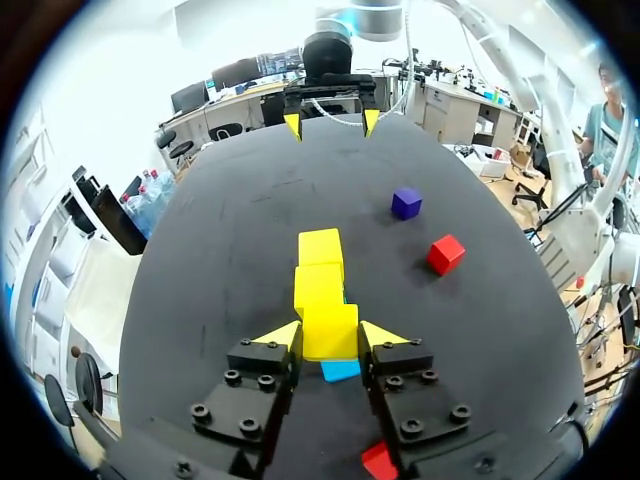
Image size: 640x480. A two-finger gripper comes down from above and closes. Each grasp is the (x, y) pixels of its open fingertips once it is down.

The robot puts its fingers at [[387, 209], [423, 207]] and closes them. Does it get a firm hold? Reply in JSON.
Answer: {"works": true}

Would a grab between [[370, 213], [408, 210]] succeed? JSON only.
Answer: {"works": false, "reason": "finger_hits_object"}

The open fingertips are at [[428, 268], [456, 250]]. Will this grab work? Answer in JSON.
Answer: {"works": true}

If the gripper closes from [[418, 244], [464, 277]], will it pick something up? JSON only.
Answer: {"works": true}

